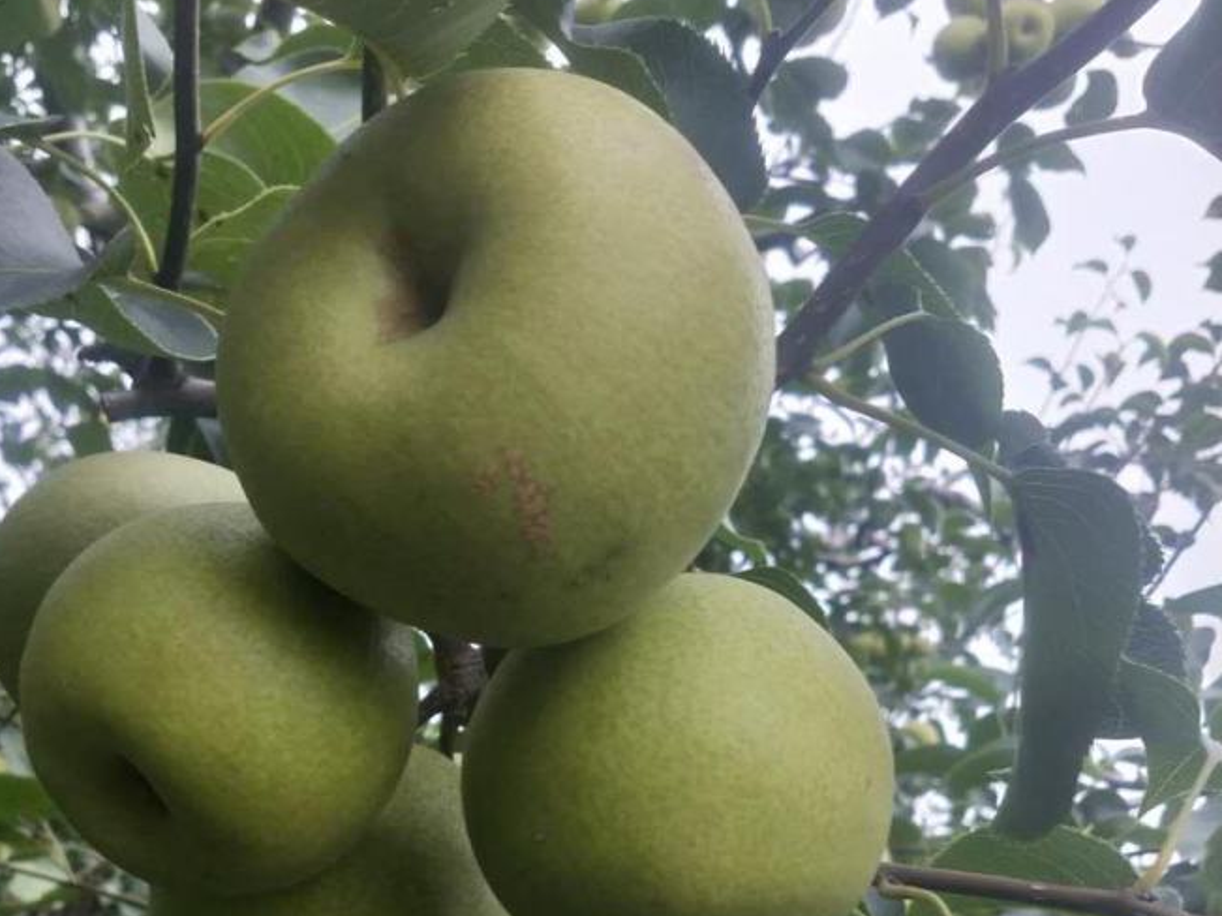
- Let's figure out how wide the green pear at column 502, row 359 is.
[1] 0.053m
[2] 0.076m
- [2] 0.076m
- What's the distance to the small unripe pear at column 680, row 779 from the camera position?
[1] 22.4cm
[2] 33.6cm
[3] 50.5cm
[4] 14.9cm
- [2] 33.6cm
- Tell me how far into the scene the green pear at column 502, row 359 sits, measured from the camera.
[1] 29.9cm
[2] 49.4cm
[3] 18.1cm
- [1] 29.9cm
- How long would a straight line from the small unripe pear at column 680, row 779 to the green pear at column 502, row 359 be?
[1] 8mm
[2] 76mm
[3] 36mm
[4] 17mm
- [2] 76mm
